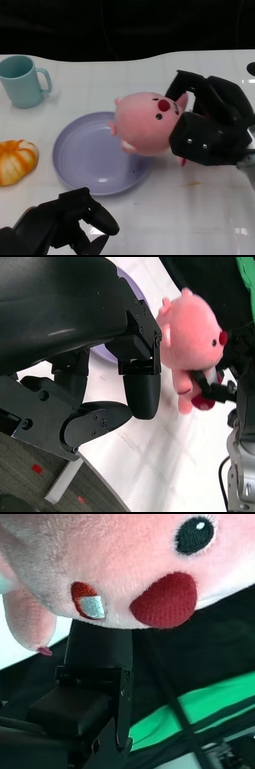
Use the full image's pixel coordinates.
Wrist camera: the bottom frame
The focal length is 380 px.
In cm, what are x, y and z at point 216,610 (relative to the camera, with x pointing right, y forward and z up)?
(17.6, 79.2, 6.1)

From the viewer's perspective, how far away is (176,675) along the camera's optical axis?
0.73m

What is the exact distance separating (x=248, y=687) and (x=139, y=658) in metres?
0.25

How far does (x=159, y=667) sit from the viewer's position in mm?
733

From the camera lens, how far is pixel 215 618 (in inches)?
30.98

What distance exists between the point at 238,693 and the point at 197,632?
172 mm

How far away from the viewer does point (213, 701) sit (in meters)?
0.78

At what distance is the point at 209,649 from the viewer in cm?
76.3

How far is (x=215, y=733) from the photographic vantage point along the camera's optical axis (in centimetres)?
110.7

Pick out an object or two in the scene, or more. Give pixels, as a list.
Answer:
- doll (169, 523)

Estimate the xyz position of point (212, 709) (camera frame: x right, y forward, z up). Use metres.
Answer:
(0.178, 0.828, -0.145)

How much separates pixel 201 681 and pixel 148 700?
106mm

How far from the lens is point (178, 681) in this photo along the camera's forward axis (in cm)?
72.4

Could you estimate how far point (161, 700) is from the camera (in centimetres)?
72.7
